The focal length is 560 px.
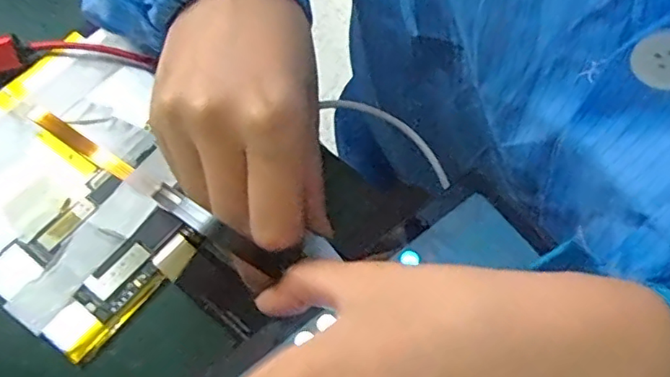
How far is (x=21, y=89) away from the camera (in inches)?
10.94

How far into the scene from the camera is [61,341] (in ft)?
0.753

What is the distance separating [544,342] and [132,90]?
22.1 cm

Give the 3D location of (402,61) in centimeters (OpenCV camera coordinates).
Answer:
(3.2, -5.9, 26.4)

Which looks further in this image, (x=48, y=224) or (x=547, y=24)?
(x=48, y=224)

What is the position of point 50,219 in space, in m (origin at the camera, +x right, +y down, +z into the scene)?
(-0.122, 0.014, 0.251)

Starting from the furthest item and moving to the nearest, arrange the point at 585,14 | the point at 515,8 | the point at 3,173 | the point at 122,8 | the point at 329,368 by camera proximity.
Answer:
the point at 3,173 → the point at 122,8 → the point at 515,8 → the point at 585,14 → the point at 329,368

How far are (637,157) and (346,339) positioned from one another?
11.0 cm

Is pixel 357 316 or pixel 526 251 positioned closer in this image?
pixel 357 316

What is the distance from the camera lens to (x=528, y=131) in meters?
0.216

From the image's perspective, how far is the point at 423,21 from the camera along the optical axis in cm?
24.0

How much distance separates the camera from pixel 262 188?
18.6cm

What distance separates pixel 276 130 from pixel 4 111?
0.540ft

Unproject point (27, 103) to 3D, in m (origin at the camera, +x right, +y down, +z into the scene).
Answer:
(-0.144, -0.039, 0.275)

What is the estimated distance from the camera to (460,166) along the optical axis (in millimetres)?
245

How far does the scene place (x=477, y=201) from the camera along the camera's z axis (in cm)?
22.7

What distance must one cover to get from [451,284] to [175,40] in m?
0.134

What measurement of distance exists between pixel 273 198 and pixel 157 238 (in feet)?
0.272

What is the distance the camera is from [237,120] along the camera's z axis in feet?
0.595

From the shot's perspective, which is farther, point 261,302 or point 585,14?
point 261,302

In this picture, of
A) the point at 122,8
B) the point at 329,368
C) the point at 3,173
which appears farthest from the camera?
the point at 3,173

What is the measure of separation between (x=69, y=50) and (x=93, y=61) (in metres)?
0.013

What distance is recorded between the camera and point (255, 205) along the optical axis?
18.7 centimetres
